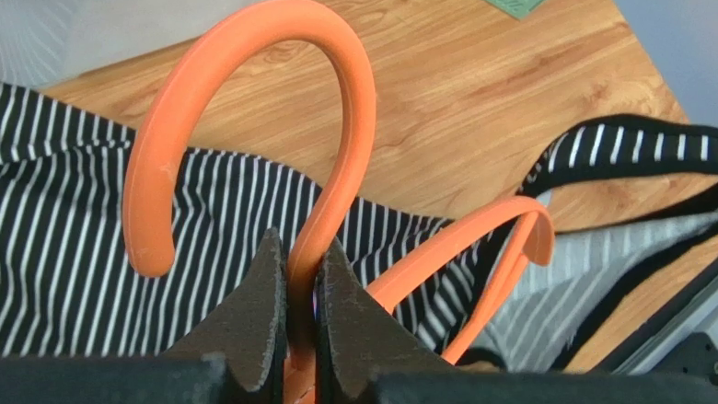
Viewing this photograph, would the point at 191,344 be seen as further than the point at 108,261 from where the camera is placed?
No

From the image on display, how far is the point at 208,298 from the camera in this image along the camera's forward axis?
0.404 meters

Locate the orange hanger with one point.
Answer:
[265, 24]

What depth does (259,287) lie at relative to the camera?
0.107 metres

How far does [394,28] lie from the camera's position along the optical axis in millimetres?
548

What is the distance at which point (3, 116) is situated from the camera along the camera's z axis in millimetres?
368

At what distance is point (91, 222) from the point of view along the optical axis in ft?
1.240

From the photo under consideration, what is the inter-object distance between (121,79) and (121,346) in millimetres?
194

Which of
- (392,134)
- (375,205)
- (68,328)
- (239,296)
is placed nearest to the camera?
(239,296)

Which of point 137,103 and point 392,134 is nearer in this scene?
point 137,103

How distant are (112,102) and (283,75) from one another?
139mm

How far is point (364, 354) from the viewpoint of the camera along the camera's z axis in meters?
0.080

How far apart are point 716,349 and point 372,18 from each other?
0.444 metres

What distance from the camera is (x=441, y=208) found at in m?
0.517

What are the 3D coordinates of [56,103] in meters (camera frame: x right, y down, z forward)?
(-0.210, -0.068, 0.395)

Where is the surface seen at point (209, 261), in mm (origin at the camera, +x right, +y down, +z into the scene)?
(-104, 41, 409)

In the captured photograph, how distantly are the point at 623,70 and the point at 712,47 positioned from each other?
9.3 cm

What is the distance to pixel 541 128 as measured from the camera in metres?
0.589
